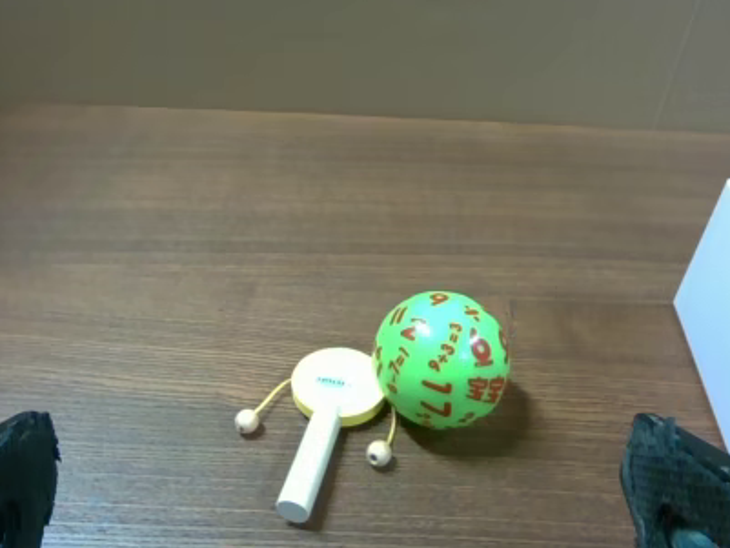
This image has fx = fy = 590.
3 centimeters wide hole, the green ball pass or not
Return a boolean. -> False
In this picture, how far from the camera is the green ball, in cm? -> About 26.2 centimeters
